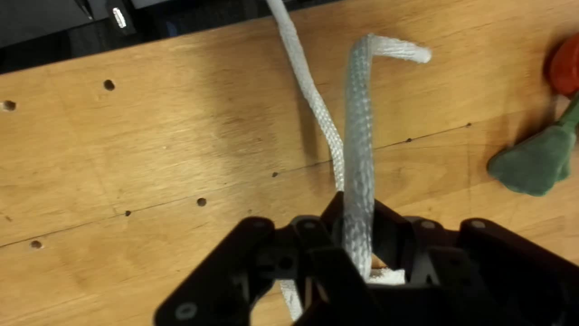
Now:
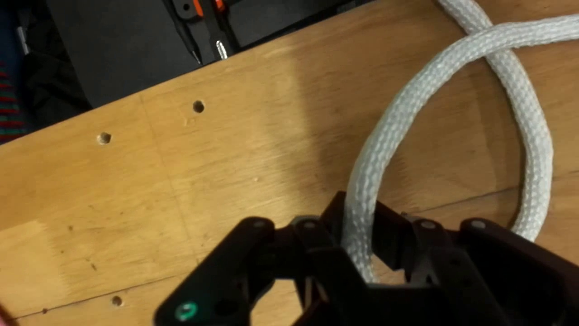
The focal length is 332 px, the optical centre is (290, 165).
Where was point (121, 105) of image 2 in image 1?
[25, 76]
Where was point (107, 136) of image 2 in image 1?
[12, 103]
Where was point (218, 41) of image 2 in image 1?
[115, 8]
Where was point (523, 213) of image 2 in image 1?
[345, 173]
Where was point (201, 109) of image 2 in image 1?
[111, 88]
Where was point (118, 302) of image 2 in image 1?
[38, 245]
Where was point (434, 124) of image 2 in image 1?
[297, 114]
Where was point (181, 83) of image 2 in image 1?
[90, 62]
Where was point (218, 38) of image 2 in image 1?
[115, 5]
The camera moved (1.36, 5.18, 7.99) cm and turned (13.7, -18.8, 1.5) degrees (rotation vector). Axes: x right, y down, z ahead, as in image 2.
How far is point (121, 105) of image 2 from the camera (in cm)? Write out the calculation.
Same point in image 1: (25, 76)
Lens distortion: small
With the camera's turn undone = (25, 76) rotated by (-13.7, 18.8, -1.5) degrees = (174, 170)
Parallax in y = 170 − 105 = 65 px
Pixels from centre = 170 − 165 = 5 px
Depth = (focal length × move down − pixels from centre × move ahead) ÷ parallax = (332 × 5.18 − 5 × 7.99) ÷ 65 = (1719.76 − 39.95) ÷ 65 = 1679.81 ÷ 65 = 25.8 cm
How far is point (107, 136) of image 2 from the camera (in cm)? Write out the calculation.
Same point in image 1: (12, 103)
Lens distortion: small
With the camera's turn undone = (12, 103) rotated by (-13.7, 18.8, -1.5) degrees = (163, 192)
Parallax in x = 163 − 107 = 56 px
Pixels from centre = 163 − 290 = -127 px
Depth = (focal length × move right − pixels from centre × move ahead) ÷ parallax = (332 × 1.36 − (-127) × 7.99) ÷ 56 = (451.52 − (-1014.73)) ÷ 56 = 1466.25 ÷ 56 = 26.2 cm
